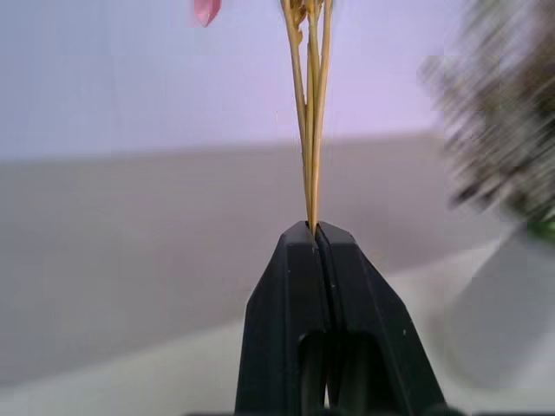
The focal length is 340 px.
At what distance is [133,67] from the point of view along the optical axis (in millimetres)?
476

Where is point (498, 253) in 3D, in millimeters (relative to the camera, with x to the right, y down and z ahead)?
(171, 34, 265)

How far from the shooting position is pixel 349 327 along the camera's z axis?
0.199 ft

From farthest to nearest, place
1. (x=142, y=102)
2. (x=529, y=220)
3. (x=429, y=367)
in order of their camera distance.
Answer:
(x=142, y=102), (x=529, y=220), (x=429, y=367)

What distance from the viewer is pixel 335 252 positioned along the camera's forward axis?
0.07 metres

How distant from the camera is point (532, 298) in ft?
0.80

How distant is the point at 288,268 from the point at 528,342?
0.28 m

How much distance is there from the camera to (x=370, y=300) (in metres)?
0.07

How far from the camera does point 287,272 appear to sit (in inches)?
2.74

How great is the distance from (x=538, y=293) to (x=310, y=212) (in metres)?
0.24

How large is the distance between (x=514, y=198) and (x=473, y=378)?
0.513 feet

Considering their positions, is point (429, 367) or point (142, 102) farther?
point (142, 102)

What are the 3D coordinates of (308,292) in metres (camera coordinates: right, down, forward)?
(0.006, 0.016, 0.066)

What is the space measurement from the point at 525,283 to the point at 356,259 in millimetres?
235

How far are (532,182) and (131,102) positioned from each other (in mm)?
493

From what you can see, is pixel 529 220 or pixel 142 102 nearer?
pixel 529 220

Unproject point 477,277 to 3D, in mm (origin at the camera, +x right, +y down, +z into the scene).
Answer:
(163, 56, 279)

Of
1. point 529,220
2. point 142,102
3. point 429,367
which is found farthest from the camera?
point 142,102

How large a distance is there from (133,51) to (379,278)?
20.01 inches

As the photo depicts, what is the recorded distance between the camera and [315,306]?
6.4 centimetres

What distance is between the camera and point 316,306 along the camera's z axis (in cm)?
6.4

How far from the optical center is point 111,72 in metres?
0.47
